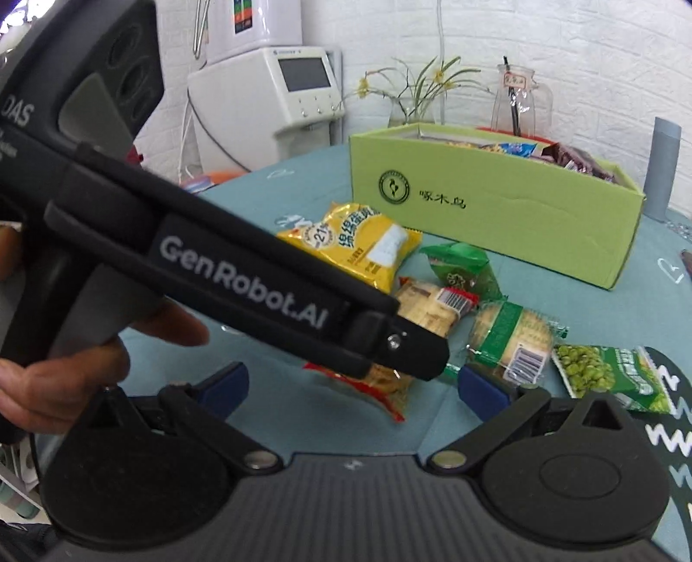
Which lies at a shorter distance from the camera: the point at [612, 391] or the point at [414, 269]?
Answer: point at [612, 391]
I'm trying to figure out how much farther back the point at [475, 135] is than the point at [355, 313]. Any idea, in inches? Just the number.
Answer: 11.4
Looking at this photo, what's the depth of the point at [624, 177], in inches? Just the number.
Answer: 8.8
Say how far the point at [624, 177] is from the point at [414, 269]. Use inches. Just the number.
Answer: 9.5
The point at [123, 141] nearer to the lens than the point at [578, 86]?
Answer: yes
